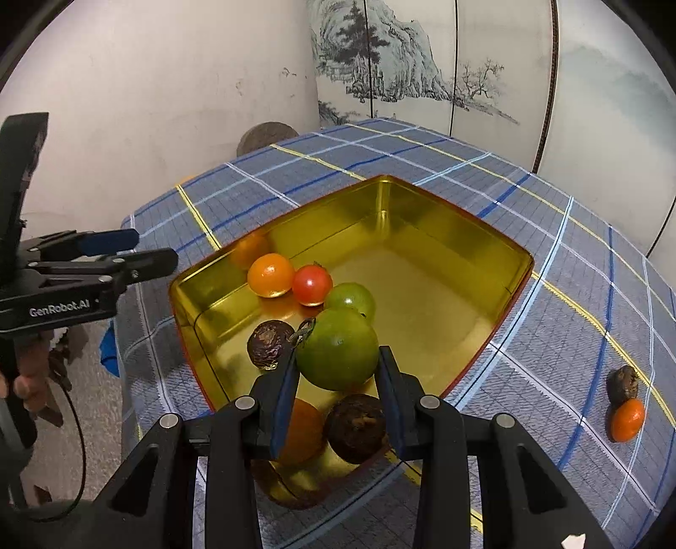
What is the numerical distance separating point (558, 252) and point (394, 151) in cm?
32.6

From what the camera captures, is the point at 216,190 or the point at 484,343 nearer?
the point at 484,343

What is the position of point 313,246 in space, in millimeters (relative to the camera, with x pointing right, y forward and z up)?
(-22, 250, 39)

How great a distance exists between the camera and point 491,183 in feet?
1.11

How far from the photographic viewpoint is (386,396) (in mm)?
87

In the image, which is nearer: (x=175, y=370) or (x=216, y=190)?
(x=175, y=370)

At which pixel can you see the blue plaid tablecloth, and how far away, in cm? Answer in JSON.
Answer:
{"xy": [549, 275], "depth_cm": 20.8}

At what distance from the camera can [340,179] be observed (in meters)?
0.35

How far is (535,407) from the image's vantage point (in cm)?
13.0

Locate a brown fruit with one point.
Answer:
(622, 382)

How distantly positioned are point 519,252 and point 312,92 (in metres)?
1.84

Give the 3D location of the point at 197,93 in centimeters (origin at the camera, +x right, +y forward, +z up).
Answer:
(-79.6, 102.3, 110.7)

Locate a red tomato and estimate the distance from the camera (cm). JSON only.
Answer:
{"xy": [312, 284], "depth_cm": 18.8}

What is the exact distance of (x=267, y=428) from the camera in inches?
2.66

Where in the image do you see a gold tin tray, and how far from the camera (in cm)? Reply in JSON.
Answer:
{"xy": [465, 220], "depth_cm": 20.4}

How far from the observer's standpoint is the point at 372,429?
0.12m

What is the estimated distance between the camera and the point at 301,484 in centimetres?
11.8

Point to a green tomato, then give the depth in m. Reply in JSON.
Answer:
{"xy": [338, 355], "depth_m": 0.098}

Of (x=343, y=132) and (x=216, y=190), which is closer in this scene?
(x=216, y=190)

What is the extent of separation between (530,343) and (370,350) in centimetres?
15.9

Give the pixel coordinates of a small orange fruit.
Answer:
[628,419]

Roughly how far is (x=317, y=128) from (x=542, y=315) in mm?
1916

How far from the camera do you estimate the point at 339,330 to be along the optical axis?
101 mm
